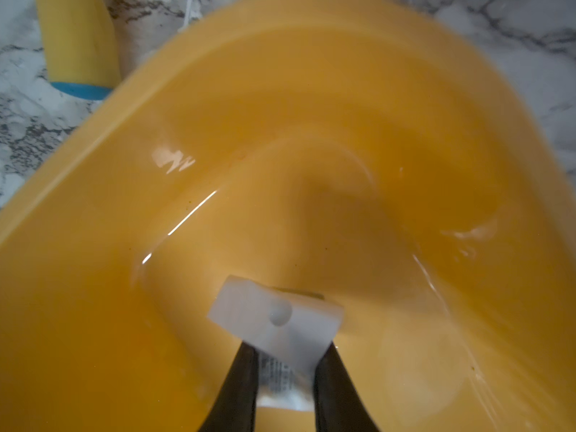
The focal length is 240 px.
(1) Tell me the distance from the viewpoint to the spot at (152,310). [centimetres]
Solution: Roughly 12.8 cm
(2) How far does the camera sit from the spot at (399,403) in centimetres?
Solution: Roughly 12.4 cm
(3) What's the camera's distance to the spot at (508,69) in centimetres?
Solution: Roughly 9.7 cm
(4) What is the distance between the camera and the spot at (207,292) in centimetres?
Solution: Roughly 12.3 cm
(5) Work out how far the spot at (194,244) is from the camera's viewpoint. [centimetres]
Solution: Roughly 11.9 cm
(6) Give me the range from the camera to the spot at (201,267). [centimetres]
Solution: Roughly 12.1 cm
